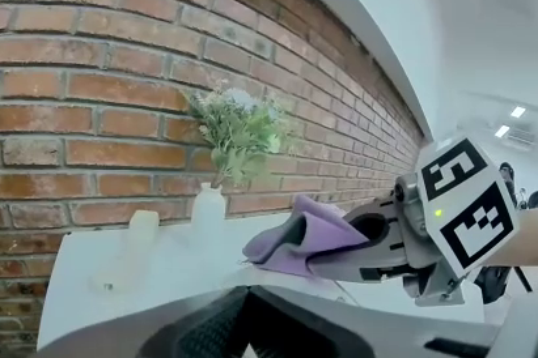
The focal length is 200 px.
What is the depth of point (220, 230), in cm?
36.9
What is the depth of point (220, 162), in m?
0.351
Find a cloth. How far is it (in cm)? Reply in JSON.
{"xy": [313, 230], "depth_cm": 17.6}
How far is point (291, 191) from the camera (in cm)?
65.3
